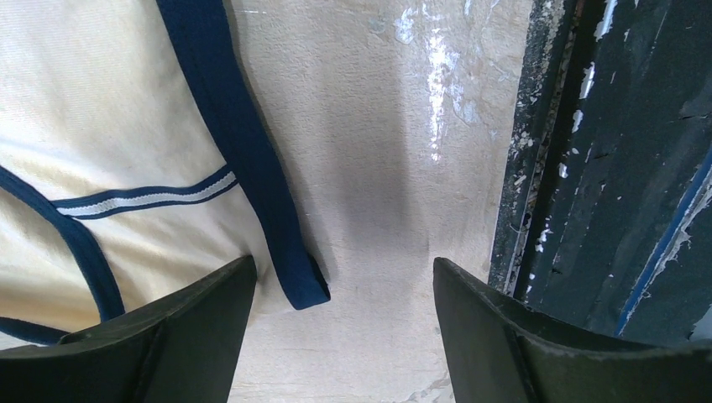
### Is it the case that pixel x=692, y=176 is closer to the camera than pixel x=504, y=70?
No

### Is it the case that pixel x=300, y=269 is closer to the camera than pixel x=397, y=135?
No

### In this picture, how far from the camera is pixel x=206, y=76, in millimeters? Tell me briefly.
Approximately 106 mm.

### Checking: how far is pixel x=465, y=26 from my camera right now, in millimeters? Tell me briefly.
Roughly 109 mm from the viewpoint.

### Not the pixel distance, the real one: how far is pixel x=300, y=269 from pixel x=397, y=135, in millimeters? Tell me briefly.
Best guess: 69 mm.

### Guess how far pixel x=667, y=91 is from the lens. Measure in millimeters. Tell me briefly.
It's roughly 124 mm from the lens.

